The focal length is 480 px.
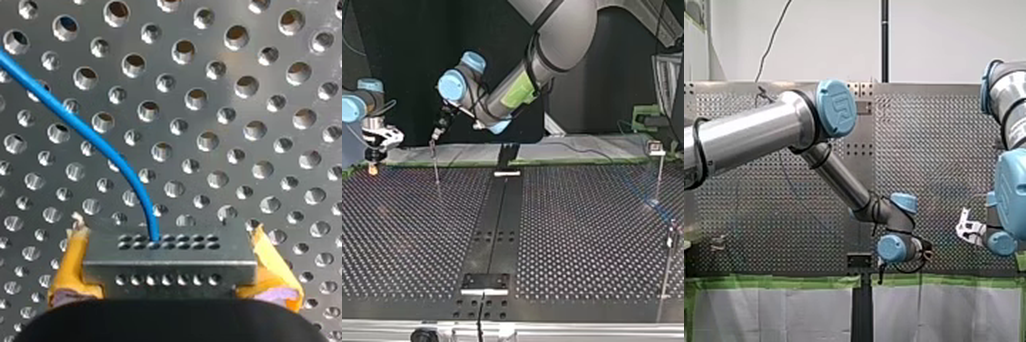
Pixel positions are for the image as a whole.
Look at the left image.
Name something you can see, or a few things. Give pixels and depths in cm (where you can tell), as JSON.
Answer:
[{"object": "blue cable", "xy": [61, 112]}, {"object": "perforated bench", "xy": [338, 96], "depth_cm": 19.2}, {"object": "connector", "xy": [172, 252], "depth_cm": 11.6}]

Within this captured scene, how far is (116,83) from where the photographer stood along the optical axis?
0.190 meters

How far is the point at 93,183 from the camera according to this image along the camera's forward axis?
216mm

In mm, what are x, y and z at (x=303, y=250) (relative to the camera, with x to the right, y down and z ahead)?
(65, 39, 238)

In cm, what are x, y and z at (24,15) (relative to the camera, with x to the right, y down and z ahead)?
(-5.4, -5.7, 17.6)

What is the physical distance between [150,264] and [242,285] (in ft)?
0.075

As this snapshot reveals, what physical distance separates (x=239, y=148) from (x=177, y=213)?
0.044 meters

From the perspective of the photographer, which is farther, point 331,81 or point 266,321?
point 331,81

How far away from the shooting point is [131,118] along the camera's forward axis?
0.650ft

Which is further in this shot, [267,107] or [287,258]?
[287,258]

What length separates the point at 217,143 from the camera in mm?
205

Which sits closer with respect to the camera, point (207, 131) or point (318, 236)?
point (207, 131)

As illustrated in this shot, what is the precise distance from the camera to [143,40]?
180 mm

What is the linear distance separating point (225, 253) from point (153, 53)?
95 mm

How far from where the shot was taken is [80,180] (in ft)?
0.706

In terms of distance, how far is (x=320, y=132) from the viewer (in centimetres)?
20.0

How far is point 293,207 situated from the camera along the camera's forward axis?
0.728 ft

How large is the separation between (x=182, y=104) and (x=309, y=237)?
0.094m
